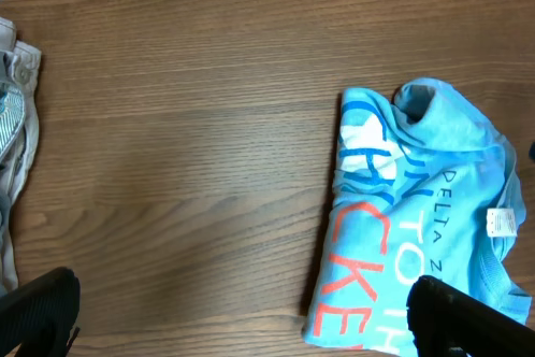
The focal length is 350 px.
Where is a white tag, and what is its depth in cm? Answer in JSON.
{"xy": [501, 227], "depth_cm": 32.7}
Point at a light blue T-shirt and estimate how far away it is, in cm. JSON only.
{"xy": [428, 159], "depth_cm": 34.1}
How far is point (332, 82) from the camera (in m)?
0.377
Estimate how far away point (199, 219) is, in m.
0.353
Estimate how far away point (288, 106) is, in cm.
37.0
